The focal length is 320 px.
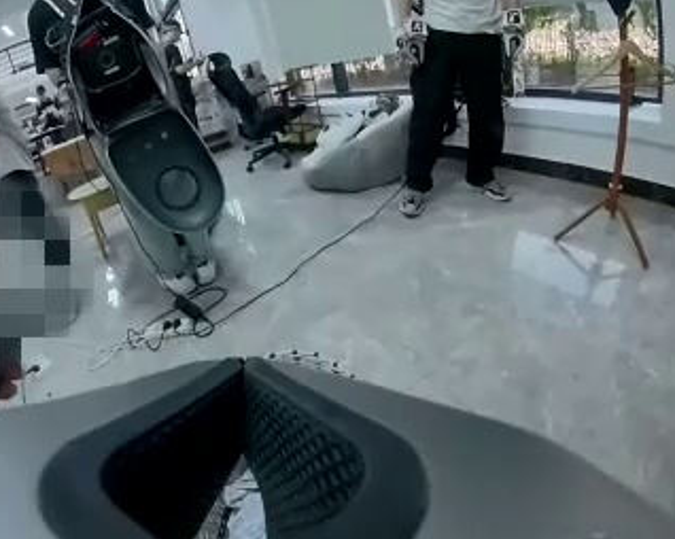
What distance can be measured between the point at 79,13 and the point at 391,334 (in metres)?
1.443

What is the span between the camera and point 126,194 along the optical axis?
2.972 feet

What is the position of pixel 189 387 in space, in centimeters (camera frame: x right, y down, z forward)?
(-4.1, 3.6, 8.7)

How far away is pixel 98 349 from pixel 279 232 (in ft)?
3.508

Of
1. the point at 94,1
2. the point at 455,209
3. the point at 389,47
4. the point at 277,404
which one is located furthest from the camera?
the point at 389,47

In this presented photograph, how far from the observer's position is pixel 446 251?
4.533 feet

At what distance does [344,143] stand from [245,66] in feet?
7.891

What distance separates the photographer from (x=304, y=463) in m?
0.089

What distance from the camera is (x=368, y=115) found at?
1799 mm

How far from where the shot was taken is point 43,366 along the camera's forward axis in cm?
102.7

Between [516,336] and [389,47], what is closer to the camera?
[516,336]

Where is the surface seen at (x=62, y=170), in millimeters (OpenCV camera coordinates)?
(-3016, -1005, 2596)

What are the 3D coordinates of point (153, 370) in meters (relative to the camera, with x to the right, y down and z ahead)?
(-0.632, 0.391, 1.033)

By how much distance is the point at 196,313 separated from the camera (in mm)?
1240

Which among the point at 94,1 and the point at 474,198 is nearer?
the point at 94,1

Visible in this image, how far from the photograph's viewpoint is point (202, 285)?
1419 millimetres

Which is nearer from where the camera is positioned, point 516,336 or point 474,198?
point 516,336

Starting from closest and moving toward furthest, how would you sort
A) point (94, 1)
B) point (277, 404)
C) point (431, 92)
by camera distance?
point (277, 404) → point (94, 1) → point (431, 92)

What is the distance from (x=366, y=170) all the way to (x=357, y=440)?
6.222ft

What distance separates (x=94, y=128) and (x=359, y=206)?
1384 millimetres

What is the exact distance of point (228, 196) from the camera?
2269 mm

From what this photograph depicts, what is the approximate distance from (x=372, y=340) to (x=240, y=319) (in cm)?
50.0

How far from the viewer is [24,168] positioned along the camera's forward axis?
48.27 inches
